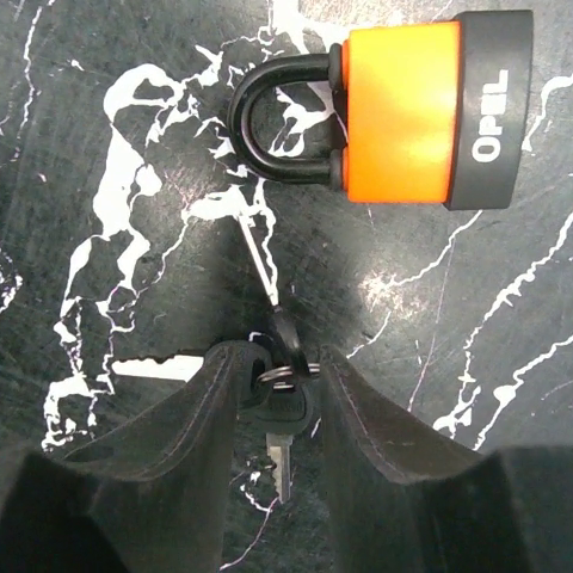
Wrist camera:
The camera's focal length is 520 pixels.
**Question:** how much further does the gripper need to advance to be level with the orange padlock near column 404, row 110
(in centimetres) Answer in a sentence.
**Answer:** The approach-axis offset between the TCP and the orange padlock near column 404, row 110 is 2.7 cm.

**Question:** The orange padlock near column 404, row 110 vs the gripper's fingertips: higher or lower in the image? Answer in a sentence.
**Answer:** The orange padlock near column 404, row 110 is higher in the image.

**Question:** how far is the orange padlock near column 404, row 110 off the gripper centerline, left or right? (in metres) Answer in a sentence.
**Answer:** To be in line with the orange padlock near column 404, row 110, the fingertips should slide 0.036 m right.

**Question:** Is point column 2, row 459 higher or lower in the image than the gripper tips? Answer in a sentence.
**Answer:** Point column 2, row 459 is lower in the image.

